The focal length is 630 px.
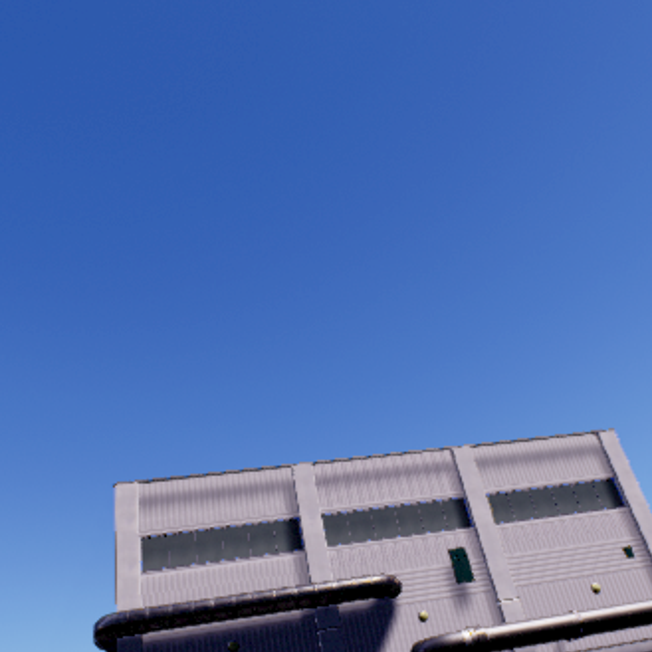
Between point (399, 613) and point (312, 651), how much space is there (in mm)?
4058

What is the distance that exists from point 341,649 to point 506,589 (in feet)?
25.7

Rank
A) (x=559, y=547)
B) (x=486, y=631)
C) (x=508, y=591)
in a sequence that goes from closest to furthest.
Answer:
(x=486, y=631) → (x=508, y=591) → (x=559, y=547)

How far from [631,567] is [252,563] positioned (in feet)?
57.2

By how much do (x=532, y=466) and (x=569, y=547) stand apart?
166 inches

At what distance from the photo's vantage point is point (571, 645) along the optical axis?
25815 millimetres

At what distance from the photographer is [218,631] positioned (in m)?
24.4

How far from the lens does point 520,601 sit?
26.7 m

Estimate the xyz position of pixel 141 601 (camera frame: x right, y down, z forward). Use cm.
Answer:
(-757, 1170, 2466)

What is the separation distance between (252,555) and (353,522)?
16.0 ft

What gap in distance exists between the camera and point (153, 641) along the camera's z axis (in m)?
23.8

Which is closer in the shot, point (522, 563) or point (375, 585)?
point (375, 585)

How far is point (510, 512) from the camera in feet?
96.6

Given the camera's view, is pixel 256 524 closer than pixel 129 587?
No

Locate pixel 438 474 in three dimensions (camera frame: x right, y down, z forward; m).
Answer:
(5.45, 7.70, 30.04)

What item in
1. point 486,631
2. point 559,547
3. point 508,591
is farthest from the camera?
point 559,547

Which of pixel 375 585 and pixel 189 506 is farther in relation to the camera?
pixel 189 506

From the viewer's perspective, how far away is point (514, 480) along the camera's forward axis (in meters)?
30.4

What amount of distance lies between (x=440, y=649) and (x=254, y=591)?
7816mm

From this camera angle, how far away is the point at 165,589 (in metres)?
25.1

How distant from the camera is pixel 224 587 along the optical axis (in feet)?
83.5

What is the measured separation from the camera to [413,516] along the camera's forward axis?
94.1 feet

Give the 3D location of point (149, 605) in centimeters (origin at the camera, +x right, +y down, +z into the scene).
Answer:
(-724, 1186, 2463)
